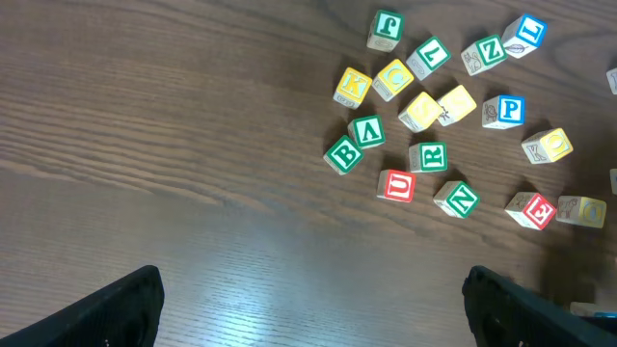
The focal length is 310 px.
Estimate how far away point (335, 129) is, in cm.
35.8
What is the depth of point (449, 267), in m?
0.358
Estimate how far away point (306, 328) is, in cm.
34.4
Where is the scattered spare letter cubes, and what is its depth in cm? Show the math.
Pixel: (422, 110)
Edge pixels: (407, 127), (433, 100)
Size in pixels = sqrt((433 - 407)^2 + (127 - 100)^2) = 37 px
Actual size: about 3.9 cm
Distance = focal length * actual size / size in pixels = 310 * 3.9 / 37 = 32.7 cm
